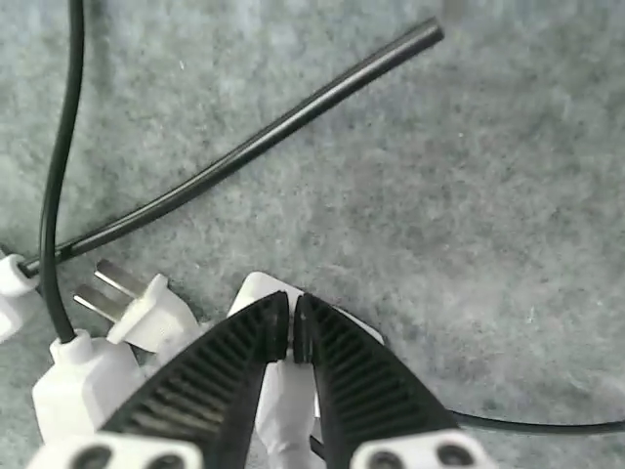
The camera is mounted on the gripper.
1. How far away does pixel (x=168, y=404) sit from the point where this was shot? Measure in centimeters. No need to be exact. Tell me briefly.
It's about 8cm away.
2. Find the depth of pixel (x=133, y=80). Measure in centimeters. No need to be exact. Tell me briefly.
About 11cm.
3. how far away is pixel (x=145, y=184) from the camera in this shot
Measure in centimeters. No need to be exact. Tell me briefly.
It's 12cm away.
